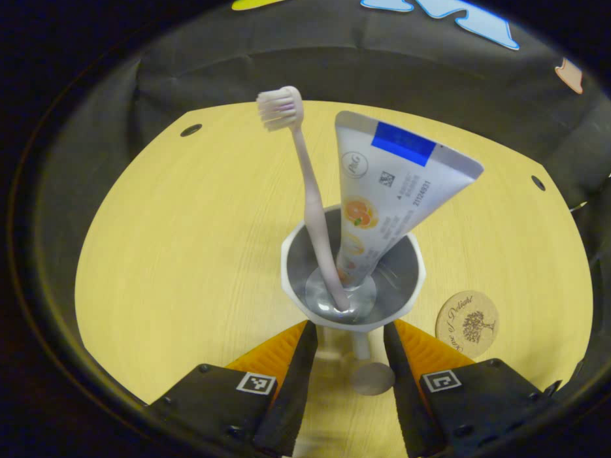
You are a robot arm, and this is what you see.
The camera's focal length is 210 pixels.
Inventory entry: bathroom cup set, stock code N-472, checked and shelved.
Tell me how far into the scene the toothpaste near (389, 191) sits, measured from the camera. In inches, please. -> 3.0 inches
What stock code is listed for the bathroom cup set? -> N-472
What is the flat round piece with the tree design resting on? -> It is resting on the light yellow wood-look tabletop.
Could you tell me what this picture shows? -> A gripper with black and orange fingers is at a cup holding a toothbrush and a tube of toothpaste, above a light wood-look table with a round tree-patterned disc on it.
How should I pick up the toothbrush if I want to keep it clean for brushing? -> Hold it by the handle and avoid touching the bristles.
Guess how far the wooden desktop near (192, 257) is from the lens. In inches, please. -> 9.6 inches
